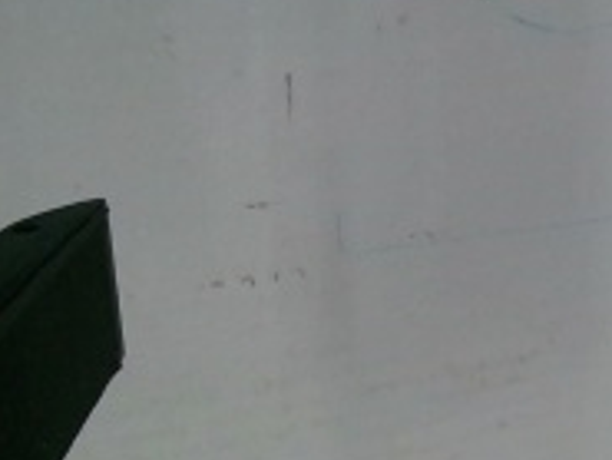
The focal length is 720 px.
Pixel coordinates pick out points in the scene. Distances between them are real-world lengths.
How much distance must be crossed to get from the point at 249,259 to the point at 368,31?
0.089 m

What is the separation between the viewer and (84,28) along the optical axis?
228 mm

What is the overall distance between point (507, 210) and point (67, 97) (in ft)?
0.510

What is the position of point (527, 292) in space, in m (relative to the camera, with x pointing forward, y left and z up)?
(0.270, -0.085, -0.024)

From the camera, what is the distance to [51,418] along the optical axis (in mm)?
83

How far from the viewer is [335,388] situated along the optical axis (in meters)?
0.275

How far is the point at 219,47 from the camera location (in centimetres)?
23.3

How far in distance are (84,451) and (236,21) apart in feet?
0.536

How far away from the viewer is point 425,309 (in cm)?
26.8

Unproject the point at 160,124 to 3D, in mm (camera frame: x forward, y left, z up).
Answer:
(239, 47, 35)

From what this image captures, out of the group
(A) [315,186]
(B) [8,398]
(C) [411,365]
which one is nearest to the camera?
(B) [8,398]

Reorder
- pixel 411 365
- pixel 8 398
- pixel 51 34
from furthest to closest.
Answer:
1. pixel 411 365
2. pixel 51 34
3. pixel 8 398

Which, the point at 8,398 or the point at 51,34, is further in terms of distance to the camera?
the point at 51,34

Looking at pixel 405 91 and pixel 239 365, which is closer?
pixel 405 91

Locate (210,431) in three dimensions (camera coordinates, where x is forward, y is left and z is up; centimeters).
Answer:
(27.6, 3.5, -7.5)

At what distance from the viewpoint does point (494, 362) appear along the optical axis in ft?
0.912

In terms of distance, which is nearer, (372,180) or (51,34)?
(51,34)

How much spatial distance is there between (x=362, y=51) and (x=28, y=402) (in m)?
0.183

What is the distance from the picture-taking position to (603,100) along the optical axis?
24.9cm

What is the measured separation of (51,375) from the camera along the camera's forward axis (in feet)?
0.269

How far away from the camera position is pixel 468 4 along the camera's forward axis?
0.235 meters

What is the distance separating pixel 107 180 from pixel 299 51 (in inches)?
3.00

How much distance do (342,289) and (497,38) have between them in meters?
0.105
